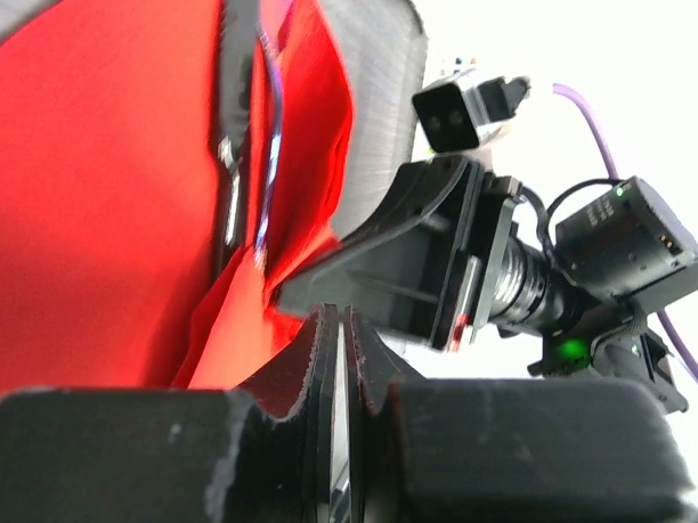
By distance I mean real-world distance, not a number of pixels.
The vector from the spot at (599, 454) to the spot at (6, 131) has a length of 10.6 cm.
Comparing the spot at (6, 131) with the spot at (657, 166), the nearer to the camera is the spot at (6, 131).
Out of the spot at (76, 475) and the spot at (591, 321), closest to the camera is the spot at (76, 475).
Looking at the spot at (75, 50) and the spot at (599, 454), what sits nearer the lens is the spot at (599, 454).
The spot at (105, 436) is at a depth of 3.1 cm.
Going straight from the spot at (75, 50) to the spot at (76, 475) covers 9.7 cm.
